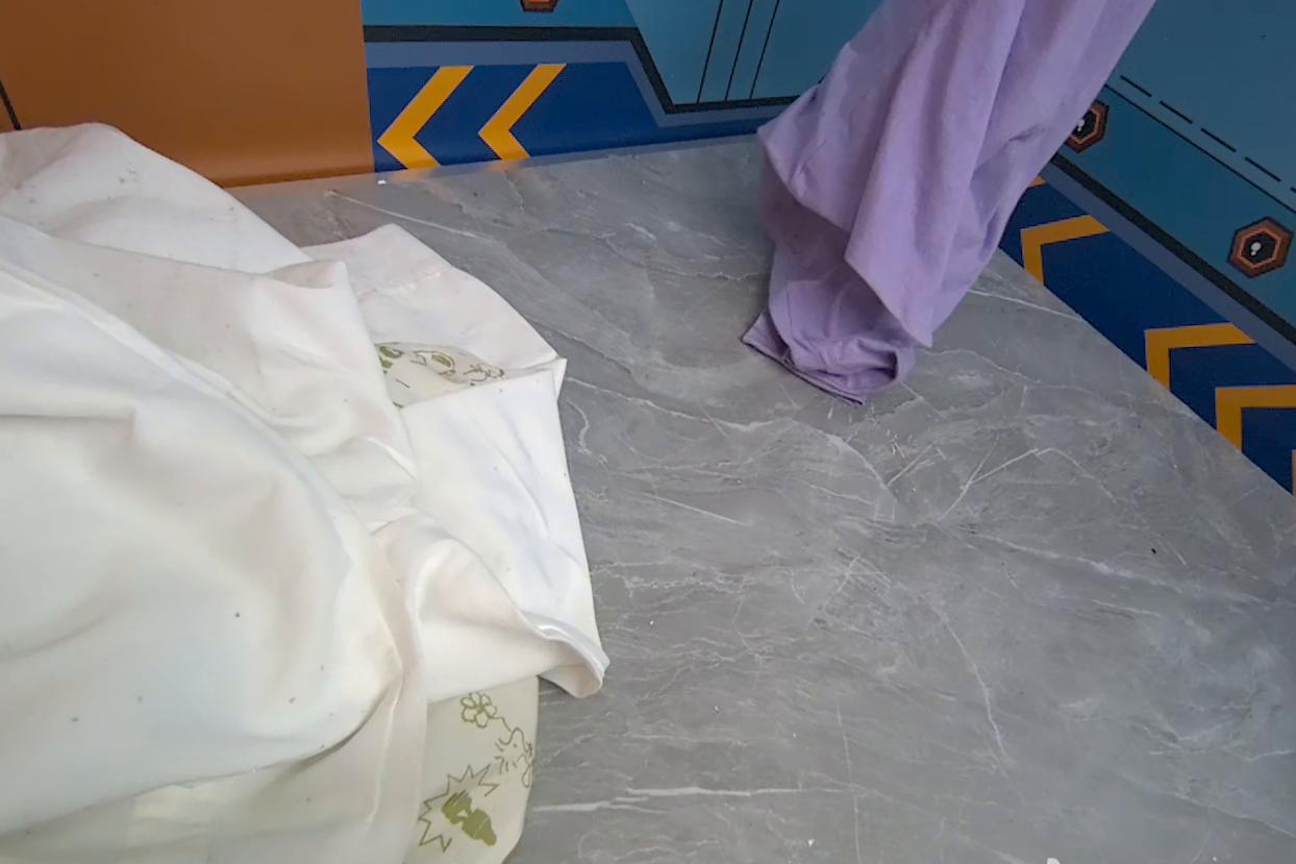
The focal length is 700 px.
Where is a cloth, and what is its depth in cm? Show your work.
Pixel: (948, 102)
Edges: (845, 47), (1040, 168)
Span in pixels = sqrt((1040 - 845)**2 + (168 - 47)**2) = 229 px
Actual span ~ 14.0 cm
Distance from the camera = focal length * actual span / span in pixels = 700 * 14.0 / 229 = 42.8 cm
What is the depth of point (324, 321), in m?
0.292
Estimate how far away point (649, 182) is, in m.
0.608
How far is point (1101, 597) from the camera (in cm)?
46.3
